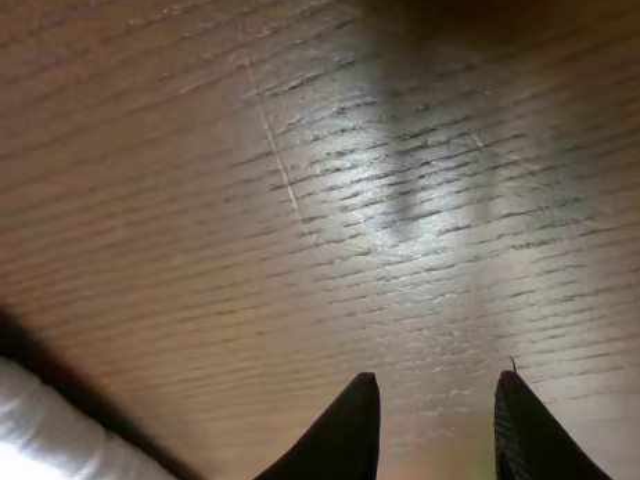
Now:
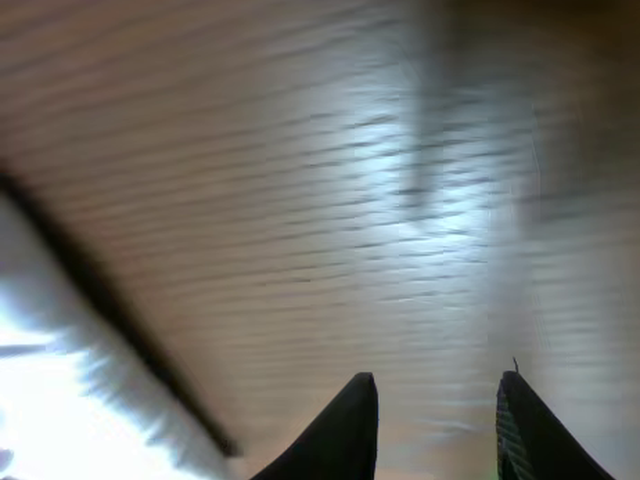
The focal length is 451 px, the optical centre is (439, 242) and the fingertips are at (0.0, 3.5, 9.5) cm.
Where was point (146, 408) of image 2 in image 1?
[74, 449]
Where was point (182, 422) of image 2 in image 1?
[124, 459]
